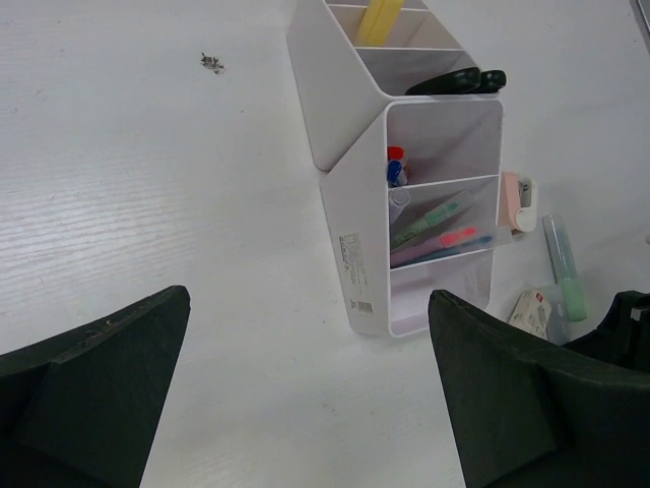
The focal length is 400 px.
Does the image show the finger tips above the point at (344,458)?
Yes.

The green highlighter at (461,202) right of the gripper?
Yes.

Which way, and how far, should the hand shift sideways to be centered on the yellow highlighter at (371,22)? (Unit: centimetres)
right: 4.2

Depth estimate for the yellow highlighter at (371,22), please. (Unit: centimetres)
29.5

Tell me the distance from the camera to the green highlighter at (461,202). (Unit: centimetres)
30.6

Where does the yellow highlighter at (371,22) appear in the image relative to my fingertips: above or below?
Above.

